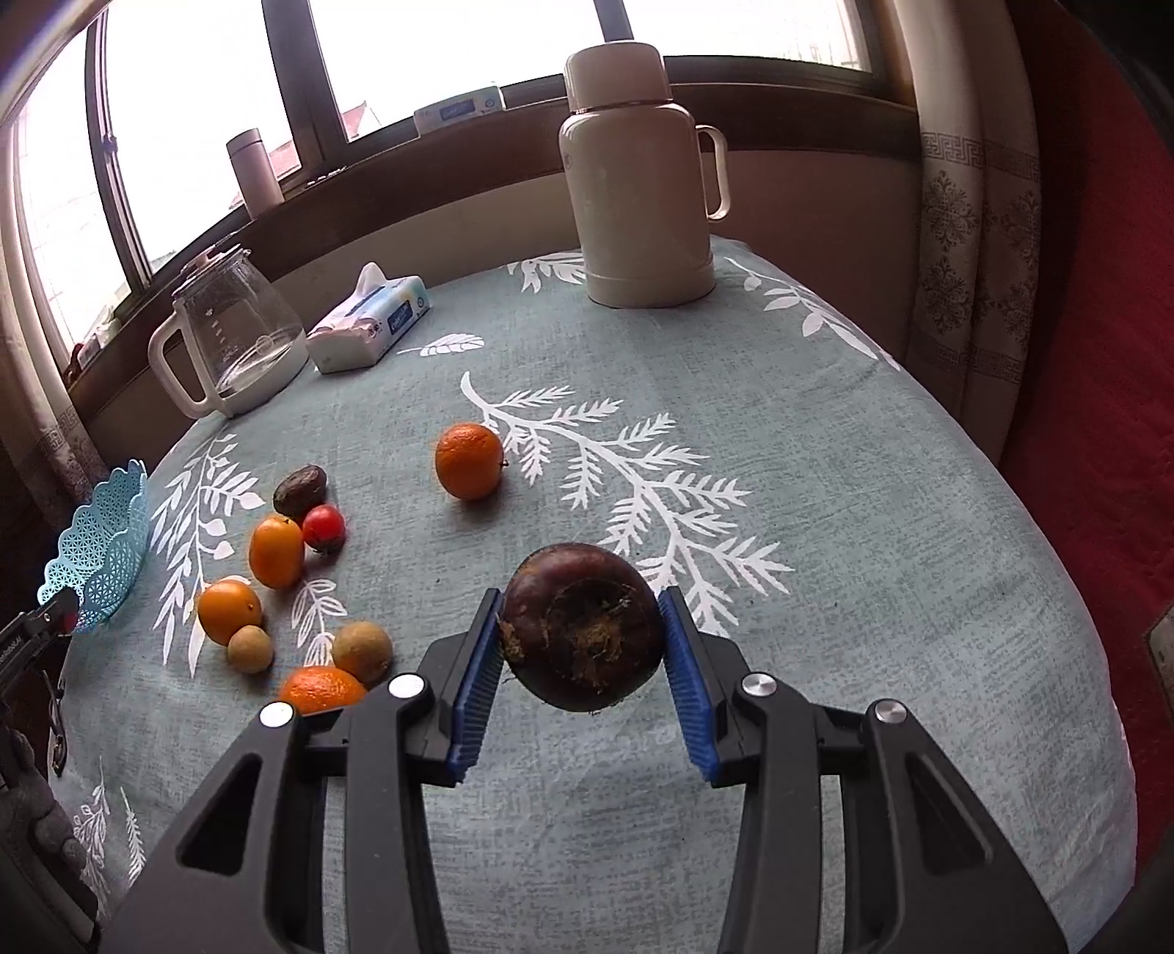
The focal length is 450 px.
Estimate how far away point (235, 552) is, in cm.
25.1
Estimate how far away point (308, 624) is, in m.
0.198
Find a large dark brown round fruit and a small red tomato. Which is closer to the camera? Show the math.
Large dark brown round fruit: pixel (580, 617), depth ≈ 10.1 cm
Small red tomato: pixel (323, 528), depth ≈ 22.5 cm
Compare the depths: 10.1 < 22.5
Closer: large dark brown round fruit
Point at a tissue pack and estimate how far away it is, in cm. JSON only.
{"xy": [373, 319], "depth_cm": 39.8}
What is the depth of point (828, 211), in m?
0.572
